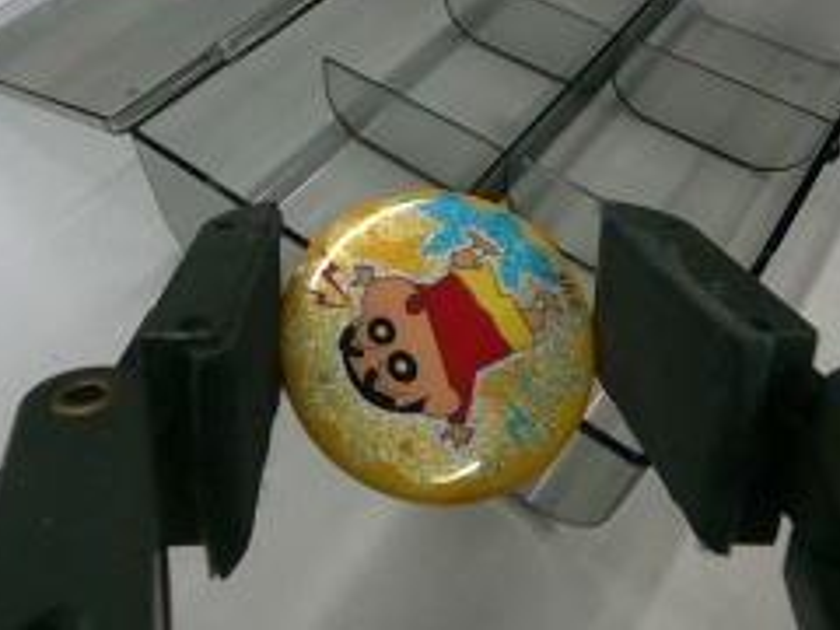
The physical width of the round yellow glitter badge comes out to 4 centimetres.
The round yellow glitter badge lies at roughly 9 centimetres from the camera.
